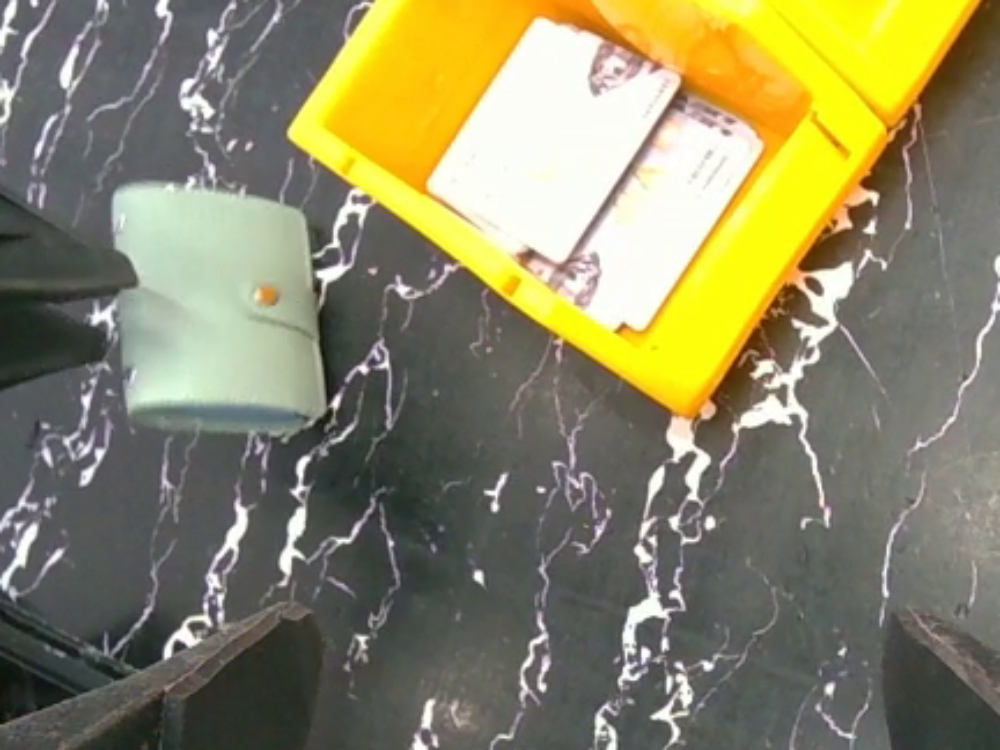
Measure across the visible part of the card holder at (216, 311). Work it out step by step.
Real size ≈ 7.6 cm
Opposite edges: (117, 311), (318, 306)
Size in the image = √((318 − 117)² + (311 − 306)²) = 201 px
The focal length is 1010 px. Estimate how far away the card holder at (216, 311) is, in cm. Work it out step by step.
Distance from the camera = focal length × real size / size in the image = 1010 × 7.6 / 201 = 38.2 cm
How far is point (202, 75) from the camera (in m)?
0.513
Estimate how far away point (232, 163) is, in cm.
49.4
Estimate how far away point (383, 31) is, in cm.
36.9
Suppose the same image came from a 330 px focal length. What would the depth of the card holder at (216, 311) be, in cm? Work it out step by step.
Distance from the camera = focal length × real size / size in the image = 330 × 7.6 / 201 = 12.5 cm
